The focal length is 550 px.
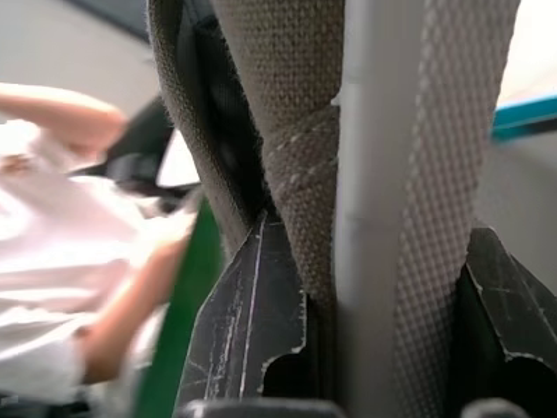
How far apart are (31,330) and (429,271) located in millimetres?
887

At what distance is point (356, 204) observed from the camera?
0.197ft

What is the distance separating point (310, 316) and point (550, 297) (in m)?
0.029

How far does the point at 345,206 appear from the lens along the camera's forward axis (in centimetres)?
6.1

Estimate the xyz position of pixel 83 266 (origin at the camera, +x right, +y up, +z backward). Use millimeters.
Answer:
(-312, -91, -914)

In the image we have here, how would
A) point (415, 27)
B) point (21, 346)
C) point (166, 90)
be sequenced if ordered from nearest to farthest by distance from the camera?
point (415, 27) → point (166, 90) → point (21, 346)

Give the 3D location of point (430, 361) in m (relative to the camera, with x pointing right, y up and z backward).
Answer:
(0.019, -0.019, -0.068)

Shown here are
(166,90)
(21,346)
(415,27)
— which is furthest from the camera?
(21,346)

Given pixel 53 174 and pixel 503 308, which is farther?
pixel 53 174

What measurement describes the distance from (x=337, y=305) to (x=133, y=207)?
100.8cm

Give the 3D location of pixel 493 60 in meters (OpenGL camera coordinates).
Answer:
(0.024, 0.016, -0.059)

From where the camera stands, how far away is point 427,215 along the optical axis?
6.0 centimetres

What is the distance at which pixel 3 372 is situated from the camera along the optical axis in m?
0.837

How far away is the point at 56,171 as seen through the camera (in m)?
0.990

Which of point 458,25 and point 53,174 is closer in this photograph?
point 458,25

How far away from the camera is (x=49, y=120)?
977 millimetres

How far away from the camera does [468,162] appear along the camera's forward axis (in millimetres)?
60

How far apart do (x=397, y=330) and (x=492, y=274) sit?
1.4cm

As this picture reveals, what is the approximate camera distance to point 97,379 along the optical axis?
0.846m

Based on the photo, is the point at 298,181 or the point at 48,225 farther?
the point at 48,225

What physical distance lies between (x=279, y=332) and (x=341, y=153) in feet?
0.068

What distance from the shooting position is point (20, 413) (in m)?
0.843
